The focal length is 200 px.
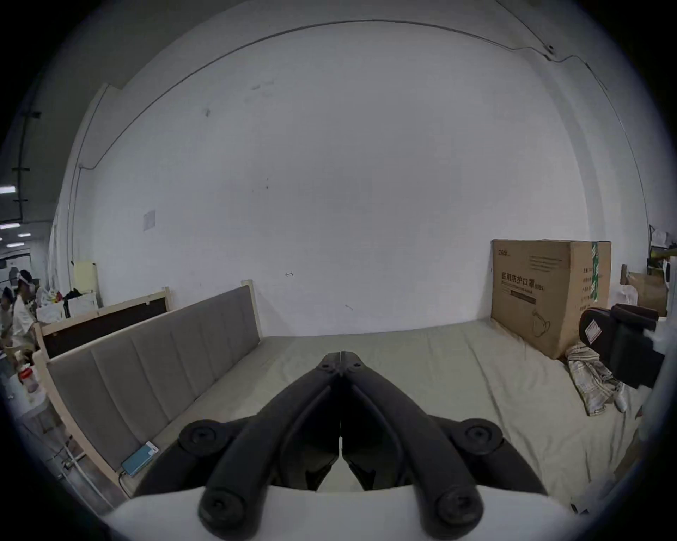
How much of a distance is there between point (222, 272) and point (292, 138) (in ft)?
3.208

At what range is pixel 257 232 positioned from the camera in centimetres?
114.2

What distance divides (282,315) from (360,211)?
77.0 cm

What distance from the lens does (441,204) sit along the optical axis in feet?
3.281

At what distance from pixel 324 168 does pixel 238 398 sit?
1198 millimetres

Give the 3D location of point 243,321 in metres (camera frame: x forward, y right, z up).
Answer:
(1.009, -0.524, -0.278)

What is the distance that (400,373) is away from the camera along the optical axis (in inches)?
27.69

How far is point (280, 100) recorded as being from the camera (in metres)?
1.015

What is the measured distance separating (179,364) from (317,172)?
1148 mm

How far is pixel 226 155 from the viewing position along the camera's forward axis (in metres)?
1.107

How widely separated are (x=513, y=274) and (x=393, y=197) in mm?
798

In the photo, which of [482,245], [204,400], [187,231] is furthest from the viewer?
[187,231]

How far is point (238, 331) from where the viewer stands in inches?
37.21

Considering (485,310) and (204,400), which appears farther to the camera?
(485,310)

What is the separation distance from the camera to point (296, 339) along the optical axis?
1133mm

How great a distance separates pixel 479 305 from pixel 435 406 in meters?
0.826

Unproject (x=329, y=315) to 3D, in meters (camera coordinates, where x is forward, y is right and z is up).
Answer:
(1.153, -0.052, -0.255)

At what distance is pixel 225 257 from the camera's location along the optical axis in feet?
3.905

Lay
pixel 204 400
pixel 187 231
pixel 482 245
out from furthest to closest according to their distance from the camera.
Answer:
1. pixel 187 231
2. pixel 482 245
3. pixel 204 400

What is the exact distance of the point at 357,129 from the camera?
3.268ft

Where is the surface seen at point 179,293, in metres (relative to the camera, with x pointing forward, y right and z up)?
(1.283, -1.281, -0.181)

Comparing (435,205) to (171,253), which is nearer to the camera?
(435,205)

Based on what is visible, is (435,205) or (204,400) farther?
(435,205)
